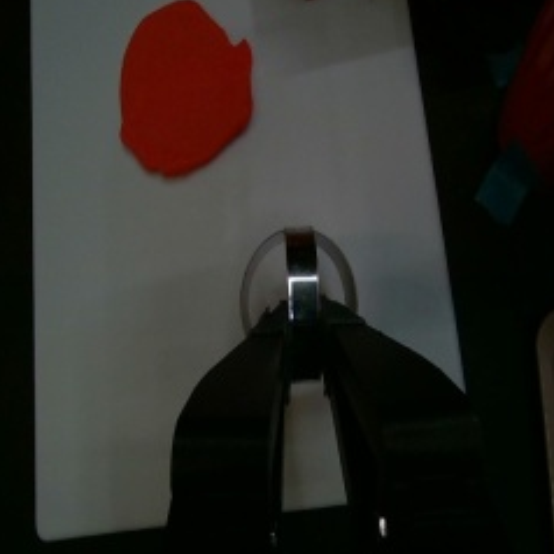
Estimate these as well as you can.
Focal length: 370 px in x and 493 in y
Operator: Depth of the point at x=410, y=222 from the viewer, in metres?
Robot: about 0.226 metres
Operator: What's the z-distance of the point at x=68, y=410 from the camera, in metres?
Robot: about 0.243 metres
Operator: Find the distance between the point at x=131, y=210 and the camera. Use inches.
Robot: about 9.9 inches
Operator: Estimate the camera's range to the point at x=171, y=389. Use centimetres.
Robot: about 23.5 centimetres
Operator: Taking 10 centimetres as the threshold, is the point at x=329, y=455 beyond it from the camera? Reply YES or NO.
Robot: YES
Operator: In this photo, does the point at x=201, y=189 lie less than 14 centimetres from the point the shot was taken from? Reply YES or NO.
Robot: NO
